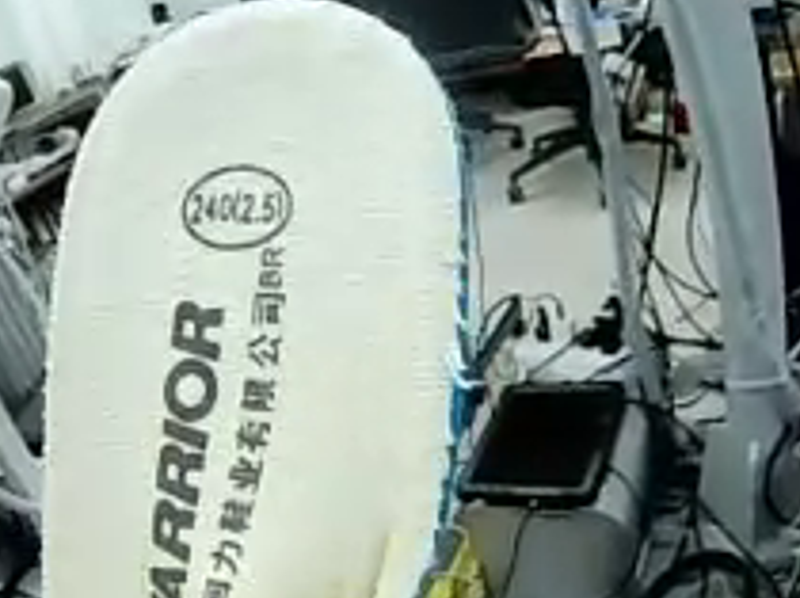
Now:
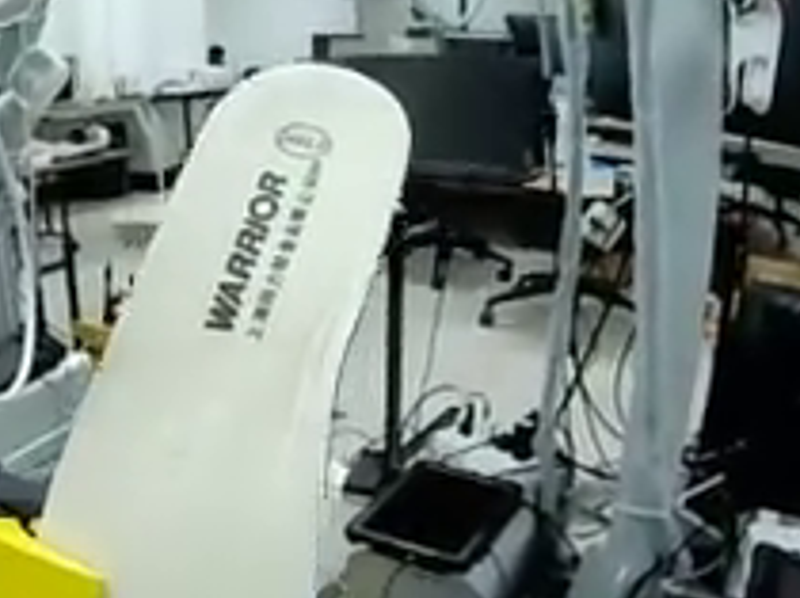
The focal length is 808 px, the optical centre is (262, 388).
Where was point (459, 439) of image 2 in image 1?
[539, 348]
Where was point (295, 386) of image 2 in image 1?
moved
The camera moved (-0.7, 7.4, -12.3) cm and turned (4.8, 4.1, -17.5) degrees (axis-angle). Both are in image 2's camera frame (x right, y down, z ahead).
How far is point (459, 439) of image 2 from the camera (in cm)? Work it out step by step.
Same point in image 1: (539, 348)
Lens distortion: too large to triangulate
Depth by eye ≈ 140.8 cm
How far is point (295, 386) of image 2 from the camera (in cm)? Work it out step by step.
Same point in image 1: it moved, so can't triangulate
Depth by eye ≈ 21.6 cm
